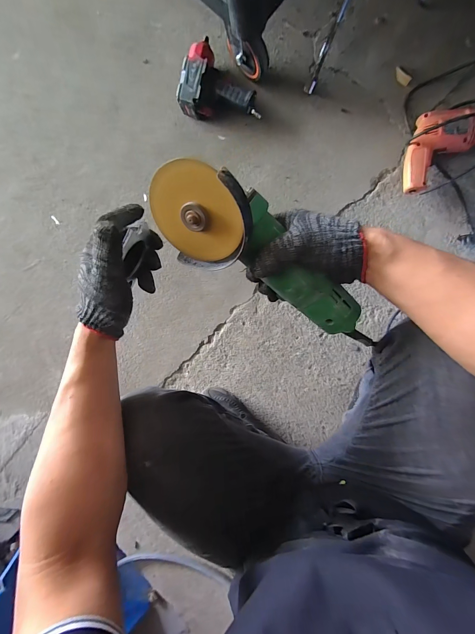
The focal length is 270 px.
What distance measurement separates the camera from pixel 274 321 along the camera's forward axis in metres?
0.71

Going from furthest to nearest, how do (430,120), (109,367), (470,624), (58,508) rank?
(430,120) > (109,367) > (58,508) > (470,624)

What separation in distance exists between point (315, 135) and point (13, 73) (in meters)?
0.90

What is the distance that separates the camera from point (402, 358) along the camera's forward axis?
1.120 ft

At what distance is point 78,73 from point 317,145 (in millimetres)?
715

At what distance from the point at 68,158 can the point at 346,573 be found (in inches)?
42.11

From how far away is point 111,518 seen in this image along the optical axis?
0.29 metres

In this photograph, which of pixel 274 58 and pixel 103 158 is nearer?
pixel 274 58

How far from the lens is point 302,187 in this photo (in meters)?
0.70

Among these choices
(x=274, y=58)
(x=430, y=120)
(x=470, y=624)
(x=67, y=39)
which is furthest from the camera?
(x=67, y=39)

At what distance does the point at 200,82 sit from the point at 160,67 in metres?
0.18

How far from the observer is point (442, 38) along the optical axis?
609mm

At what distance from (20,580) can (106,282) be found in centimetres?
27.6

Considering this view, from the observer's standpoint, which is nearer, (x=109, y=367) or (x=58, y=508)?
(x=58, y=508)

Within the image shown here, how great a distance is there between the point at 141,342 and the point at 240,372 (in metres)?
0.30

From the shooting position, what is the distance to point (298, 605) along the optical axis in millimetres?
207

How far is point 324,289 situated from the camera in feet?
1.04

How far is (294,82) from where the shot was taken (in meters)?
0.67

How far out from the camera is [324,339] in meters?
0.70

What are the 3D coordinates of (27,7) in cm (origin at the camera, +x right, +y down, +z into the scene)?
(-60.8, -89.3, 77.5)

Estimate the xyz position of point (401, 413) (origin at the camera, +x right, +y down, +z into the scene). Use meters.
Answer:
(0.213, 0.126, 0.349)

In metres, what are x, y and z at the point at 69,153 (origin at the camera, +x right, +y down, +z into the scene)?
(-0.499, -0.486, 0.797)

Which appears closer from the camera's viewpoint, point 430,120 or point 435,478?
point 435,478
